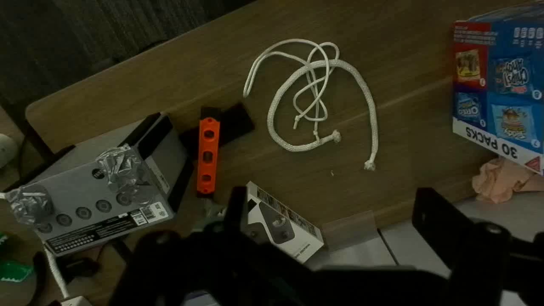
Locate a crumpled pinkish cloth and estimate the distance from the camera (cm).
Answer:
(503,180), 74.0 cm

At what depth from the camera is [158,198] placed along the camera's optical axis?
0.511 metres

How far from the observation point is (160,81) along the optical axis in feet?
2.112

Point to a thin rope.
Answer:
[252, 70]

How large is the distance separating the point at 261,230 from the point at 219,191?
5.43 inches

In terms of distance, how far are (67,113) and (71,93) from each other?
4.7cm

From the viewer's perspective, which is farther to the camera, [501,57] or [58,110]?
[58,110]

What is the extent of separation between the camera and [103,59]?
4.224 feet

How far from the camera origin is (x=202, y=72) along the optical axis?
63.8 cm

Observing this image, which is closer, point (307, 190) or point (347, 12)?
point (347, 12)

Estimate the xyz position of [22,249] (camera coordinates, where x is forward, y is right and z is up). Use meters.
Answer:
(0.811, -0.652, -0.248)

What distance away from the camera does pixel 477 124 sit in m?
0.613

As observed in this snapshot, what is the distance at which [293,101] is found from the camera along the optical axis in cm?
66.8

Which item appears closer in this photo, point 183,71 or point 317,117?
point 183,71

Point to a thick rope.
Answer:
(272, 114)

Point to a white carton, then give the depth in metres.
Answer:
(286, 225), 0.733 metres

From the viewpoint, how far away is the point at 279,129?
695 mm

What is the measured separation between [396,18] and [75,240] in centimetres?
72.2

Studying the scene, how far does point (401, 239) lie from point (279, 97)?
1.579ft

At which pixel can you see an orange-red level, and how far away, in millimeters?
[208,155], 691 millimeters

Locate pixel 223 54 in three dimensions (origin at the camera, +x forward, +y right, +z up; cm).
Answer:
(62.4, -10.0, 20.0)

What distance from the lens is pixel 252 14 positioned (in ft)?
1.954
